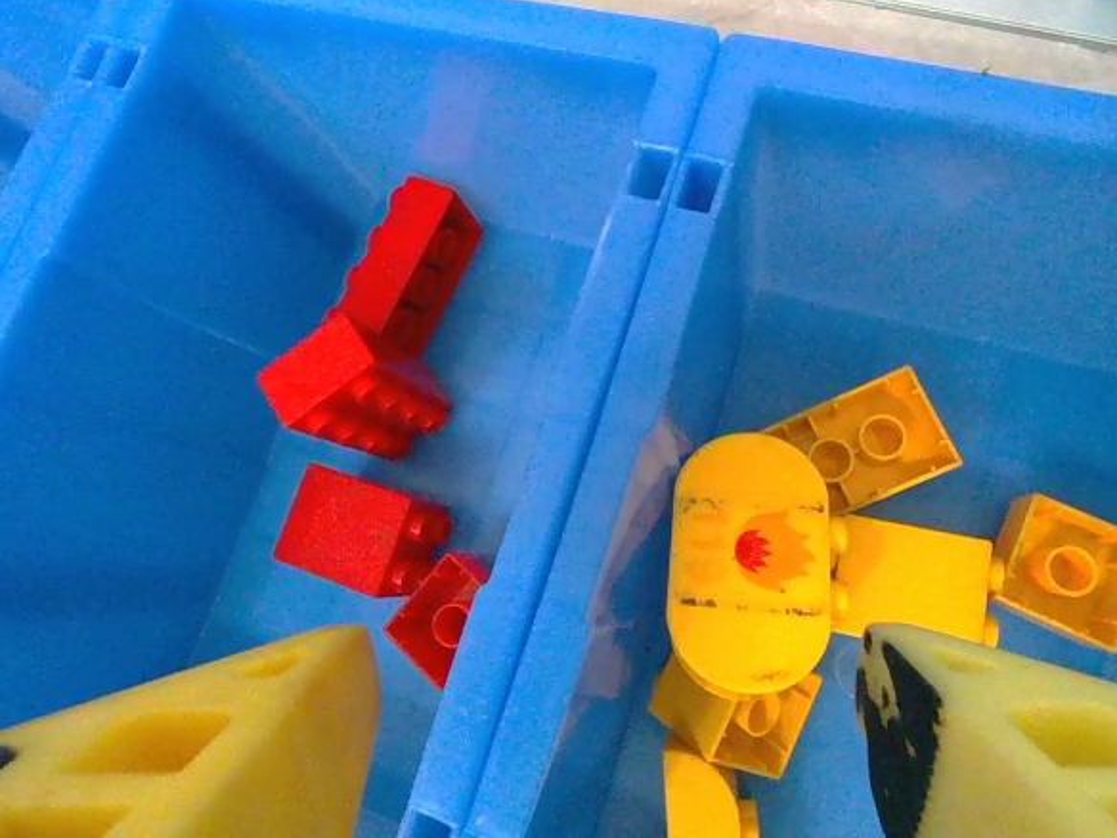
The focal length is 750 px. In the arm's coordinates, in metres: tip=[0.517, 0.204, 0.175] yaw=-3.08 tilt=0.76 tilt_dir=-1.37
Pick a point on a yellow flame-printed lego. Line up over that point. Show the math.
Yellow flame-printed lego: at (750, 590)
Spot straight below the gripper: (666, 637)
Error right in the image ≈ 0.021 m
Error up in the image ≈ 0.010 m
Image right, in the arm's axes = (cos(yaw), sin(yaw)) = (cos(-3.08), sin(-3.08)) = (-0.998, -0.062)
Image up, in the arm's axes = (-sin(yaw), cos(yaw)) = (0.062, -0.998)
Move = error right * image right + error up * image up = 0.021 * (-0.998, -0.062) + 0.010 * (0.062, -0.998) = (-0.020, -0.011) m
Target = tip + move = (0.517, 0.204) + (-0.020, -0.011) = (0.497, 0.193) m
Distance to move = sqrt((-0.020)^2 + (-0.011)^2) = 0.023 m
Lined up before the move (within 0.02 m)? 0.023 >= 0.02, so no
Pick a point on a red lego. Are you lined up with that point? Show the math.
Red lego: at (427, 628)
Spot straight below the gripper: (666, 637)
Error right in the image ≈ -0.077 m
Error up in the image ≈ 0.001 m
Image right, in the arm's axes = (cos(yaw), sin(yaw)) = (cos(-3.08), sin(-3.08)) = (-0.998, -0.062)
Image up, in the arm's axes = (-sin(yaw), cos(yaw)) = (0.062, -0.998)
Move = error right * image right + error up * image up = -0.077 * (-0.998, -0.062) + 0.001 * (0.062, -0.998) = (0.077, 0.004) m
Target = tip + move = (0.517, 0.204) + (0.077, 0.004) = (0.594, 0.208) m
Distance to move = sqrt(0.077^2 + 0.004^2) = 0.077 m
Lined up (within 0.02 m)? 0.077 >= 0.02, so no
